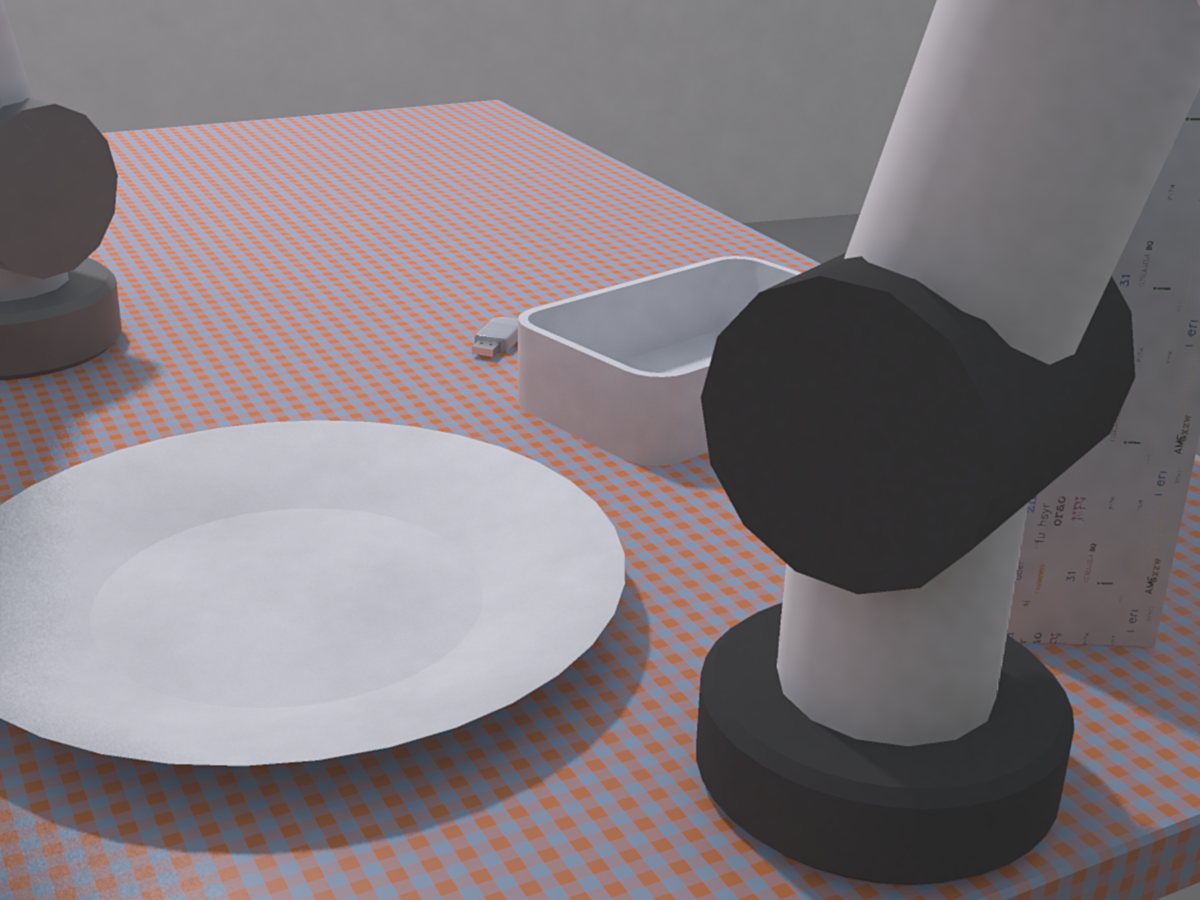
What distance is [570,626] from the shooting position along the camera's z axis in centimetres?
54.3

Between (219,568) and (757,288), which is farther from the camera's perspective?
(757,288)

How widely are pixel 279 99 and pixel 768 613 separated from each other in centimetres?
246.2

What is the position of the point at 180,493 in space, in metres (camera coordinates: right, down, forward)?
(-0.176, 0.018, 0.642)

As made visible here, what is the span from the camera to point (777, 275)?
829 mm

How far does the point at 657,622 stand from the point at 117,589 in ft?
0.674

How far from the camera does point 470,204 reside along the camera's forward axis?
1076 mm

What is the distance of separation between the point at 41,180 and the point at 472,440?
0.264 m

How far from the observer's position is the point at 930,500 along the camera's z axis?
0.396 meters

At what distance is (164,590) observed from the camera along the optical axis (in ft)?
1.912

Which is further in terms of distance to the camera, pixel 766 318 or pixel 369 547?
pixel 369 547

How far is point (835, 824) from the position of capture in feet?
1.449

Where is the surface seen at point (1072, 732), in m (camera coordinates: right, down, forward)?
(0.145, 0.086, 0.469)

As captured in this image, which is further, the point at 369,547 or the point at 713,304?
the point at 713,304

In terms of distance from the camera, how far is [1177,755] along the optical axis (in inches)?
20.16

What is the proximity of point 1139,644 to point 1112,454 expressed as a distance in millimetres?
81

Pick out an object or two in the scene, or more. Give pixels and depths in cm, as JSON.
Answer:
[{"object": "plate", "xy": [293, 591], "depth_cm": 58.5}]

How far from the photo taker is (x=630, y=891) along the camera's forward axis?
44.5cm
